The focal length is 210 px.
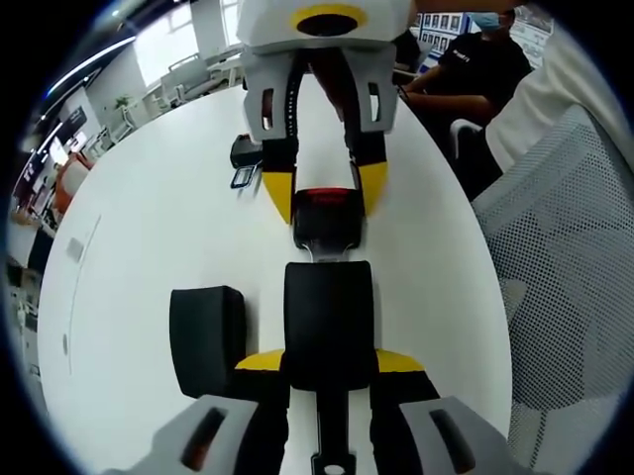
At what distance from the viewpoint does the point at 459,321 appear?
127 mm

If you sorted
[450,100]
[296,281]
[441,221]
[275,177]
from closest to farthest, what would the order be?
[296,281] → [275,177] → [441,221] → [450,100]

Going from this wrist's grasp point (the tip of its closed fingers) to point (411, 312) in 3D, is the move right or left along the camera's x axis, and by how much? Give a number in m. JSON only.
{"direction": "right", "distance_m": 0.055}

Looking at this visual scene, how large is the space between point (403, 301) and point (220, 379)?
0.418ft

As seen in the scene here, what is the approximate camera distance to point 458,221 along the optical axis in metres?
0.169

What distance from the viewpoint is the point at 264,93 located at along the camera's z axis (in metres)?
0.103

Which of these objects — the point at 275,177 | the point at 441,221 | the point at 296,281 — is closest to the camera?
the point at 296,281

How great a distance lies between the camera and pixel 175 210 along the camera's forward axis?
0.602 feet

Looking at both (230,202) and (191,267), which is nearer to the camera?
(191,267)

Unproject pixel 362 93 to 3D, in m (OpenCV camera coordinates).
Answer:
(0.022, -0.101, 0.103)

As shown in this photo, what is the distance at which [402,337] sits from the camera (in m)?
0.125

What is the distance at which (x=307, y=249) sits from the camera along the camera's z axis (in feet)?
0.505

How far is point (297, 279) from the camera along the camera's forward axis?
113 millimetres

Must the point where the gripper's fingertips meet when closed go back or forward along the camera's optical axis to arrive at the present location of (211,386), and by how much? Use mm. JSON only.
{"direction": "back", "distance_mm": 27}

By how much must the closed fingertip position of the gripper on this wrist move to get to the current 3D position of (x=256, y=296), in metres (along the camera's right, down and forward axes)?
(-0.053, -0.027, 0.024)

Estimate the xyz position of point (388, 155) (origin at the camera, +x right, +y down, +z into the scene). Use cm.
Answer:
(7.0, -10.9, 21.3)

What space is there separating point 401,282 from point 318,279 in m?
0.067

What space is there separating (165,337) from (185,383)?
0.055m

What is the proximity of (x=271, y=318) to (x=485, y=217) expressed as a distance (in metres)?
0.218

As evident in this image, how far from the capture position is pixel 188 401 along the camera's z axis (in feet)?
0.325

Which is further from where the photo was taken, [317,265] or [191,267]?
[191,267]

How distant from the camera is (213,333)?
3.90 inches

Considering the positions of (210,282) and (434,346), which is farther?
(210,282)

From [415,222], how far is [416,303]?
0.235 ft

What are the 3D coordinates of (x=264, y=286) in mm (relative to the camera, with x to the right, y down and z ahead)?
(-44, 25, 143)

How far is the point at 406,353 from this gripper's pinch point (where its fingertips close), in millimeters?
50

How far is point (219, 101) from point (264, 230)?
1.473 feet
